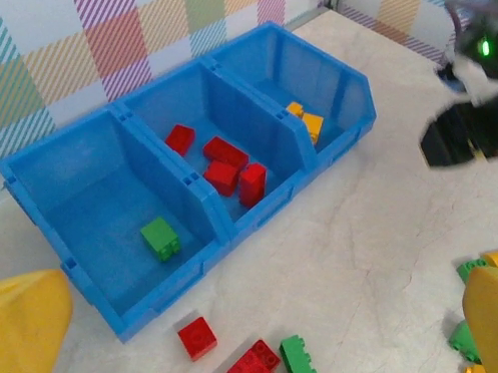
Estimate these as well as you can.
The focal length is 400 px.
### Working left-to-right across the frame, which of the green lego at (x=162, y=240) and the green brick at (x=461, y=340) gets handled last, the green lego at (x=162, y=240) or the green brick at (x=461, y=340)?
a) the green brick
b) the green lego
a

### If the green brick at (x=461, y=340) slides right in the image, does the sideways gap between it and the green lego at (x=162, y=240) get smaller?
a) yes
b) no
b

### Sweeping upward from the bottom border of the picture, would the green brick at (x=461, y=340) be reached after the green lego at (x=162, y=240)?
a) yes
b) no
b

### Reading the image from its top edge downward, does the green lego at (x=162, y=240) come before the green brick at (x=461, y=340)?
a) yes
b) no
a

